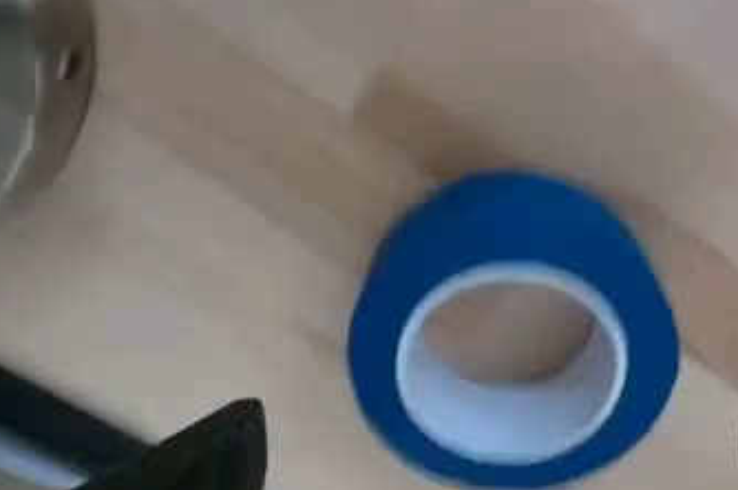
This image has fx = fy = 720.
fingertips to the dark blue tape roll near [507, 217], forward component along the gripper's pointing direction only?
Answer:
Approx. 1.3 in.
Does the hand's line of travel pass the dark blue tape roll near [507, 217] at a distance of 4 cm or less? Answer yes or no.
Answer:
yes
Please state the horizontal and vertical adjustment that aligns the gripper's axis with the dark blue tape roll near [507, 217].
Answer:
0.1 in to the left and 1.0 in up.
